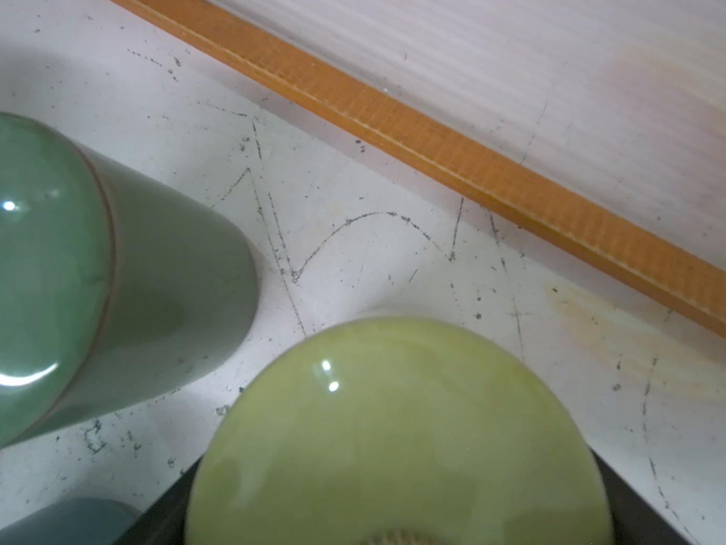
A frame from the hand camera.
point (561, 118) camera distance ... 5.9 inches
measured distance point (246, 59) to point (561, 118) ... 5.5 inches
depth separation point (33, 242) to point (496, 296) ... 2.7 inches
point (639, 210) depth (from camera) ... 5.6 inches
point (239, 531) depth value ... 2.6 inches
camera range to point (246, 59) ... 5.9 inches
